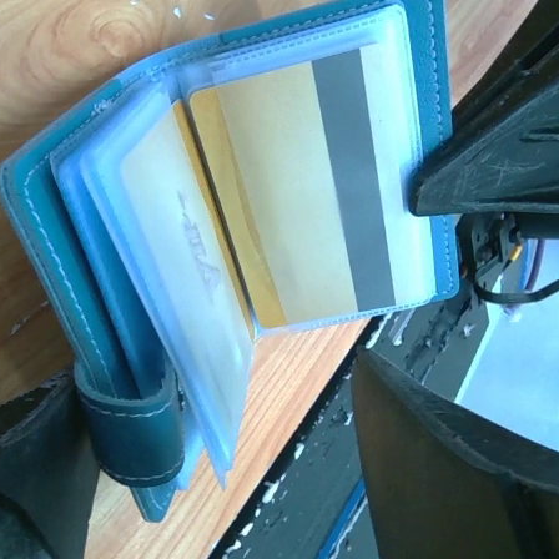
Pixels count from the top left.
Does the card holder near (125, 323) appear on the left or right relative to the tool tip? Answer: Left for the card holder near (125, 323).
